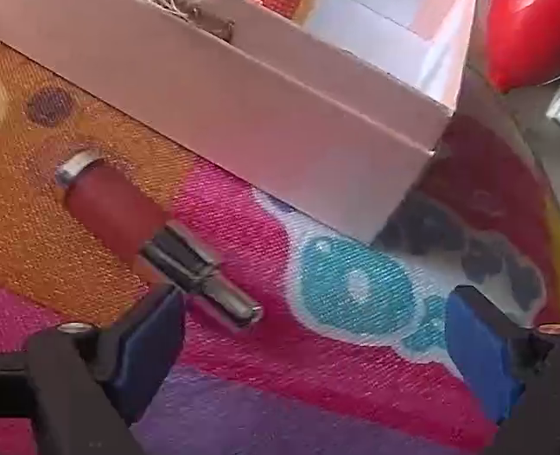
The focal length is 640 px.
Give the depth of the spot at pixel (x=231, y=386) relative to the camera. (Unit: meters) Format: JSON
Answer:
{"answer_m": 0.186}
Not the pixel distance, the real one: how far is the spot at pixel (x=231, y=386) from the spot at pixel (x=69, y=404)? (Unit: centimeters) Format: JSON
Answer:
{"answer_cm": 11.3}
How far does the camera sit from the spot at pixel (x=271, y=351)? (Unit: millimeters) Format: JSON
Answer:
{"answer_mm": 200}
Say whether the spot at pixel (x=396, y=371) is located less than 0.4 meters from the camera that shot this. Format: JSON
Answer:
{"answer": true}
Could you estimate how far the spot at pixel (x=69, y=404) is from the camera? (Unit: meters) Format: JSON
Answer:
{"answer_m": 0.076}
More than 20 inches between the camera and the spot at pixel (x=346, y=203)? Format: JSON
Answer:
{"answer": false}
